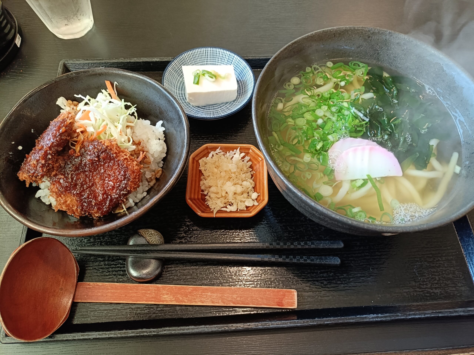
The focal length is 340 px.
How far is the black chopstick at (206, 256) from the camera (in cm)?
29.4
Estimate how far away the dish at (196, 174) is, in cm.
32.2
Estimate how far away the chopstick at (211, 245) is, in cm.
29.8
